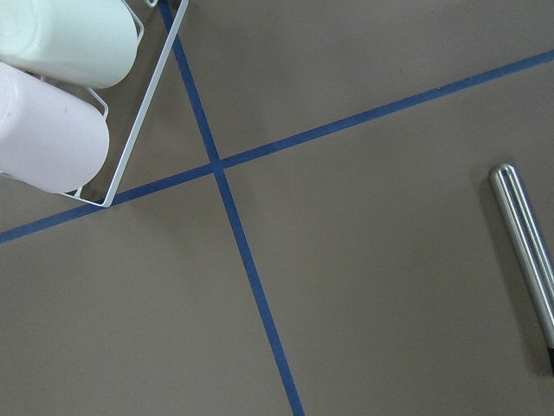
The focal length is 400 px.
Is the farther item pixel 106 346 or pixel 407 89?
pixel 407 89

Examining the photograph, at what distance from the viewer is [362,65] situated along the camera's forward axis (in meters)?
0.402

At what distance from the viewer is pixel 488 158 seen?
394mm

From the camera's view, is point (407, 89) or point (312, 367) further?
point (407, 89)

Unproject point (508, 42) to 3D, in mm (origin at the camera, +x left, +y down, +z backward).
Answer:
(-234, -169, -405)

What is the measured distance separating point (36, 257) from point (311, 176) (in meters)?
0.273

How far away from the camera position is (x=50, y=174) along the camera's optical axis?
27.6 cm

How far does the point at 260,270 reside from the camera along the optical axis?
15.06 inches

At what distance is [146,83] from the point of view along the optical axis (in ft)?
1.300

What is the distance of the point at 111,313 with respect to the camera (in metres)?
0.377

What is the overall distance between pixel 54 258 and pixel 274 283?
211 mm

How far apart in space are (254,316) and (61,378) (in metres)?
0.188

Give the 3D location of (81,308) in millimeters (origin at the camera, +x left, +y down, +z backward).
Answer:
(184, 92, -377)

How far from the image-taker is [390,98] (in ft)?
1.309

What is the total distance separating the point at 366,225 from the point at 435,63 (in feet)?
0.583

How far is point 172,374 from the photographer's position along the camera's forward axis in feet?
1.223

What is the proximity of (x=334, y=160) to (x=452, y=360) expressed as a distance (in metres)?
0.218

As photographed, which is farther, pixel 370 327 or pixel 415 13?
pixel 415 13

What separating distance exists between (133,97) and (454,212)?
1.090 feet

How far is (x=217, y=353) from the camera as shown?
1.231 feet

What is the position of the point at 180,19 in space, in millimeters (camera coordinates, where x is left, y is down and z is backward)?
(97, -190, -401)
